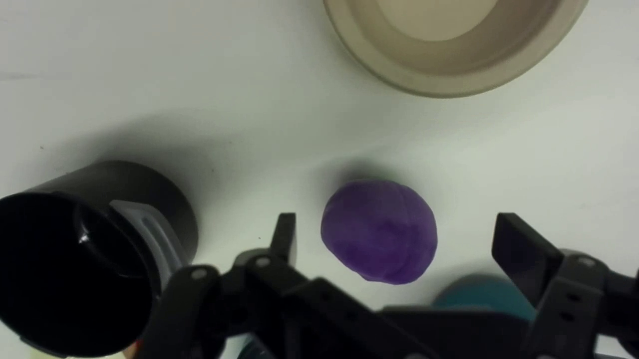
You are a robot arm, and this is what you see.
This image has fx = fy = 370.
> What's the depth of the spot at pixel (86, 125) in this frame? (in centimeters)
Maybe 27.0cm.
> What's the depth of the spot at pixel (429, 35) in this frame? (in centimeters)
Maybe 24.4cm.
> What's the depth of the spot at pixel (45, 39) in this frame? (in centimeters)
Maybe 25.3cm.
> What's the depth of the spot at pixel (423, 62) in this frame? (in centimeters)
Maybe 23.0cm.
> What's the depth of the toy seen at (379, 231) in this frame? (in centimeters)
Maybe 22.0cm.
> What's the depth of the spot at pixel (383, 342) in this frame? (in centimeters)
Maybe 7.5cm.
